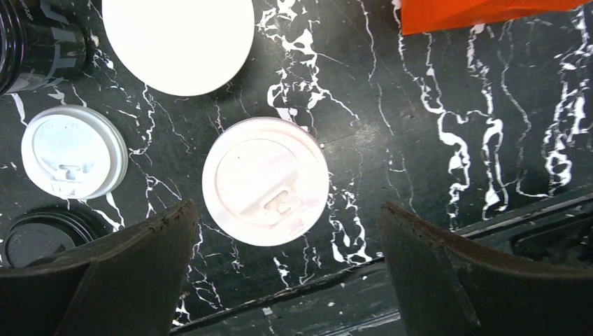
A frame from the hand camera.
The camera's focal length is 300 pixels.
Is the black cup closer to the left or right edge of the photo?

left

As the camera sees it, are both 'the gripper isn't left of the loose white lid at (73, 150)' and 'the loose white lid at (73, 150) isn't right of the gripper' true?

yes

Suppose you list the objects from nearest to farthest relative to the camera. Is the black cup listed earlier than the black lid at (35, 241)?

yes

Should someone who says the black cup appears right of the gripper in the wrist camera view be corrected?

yes

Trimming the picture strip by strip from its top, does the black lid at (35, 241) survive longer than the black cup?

yes

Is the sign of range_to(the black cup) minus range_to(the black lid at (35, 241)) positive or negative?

negative

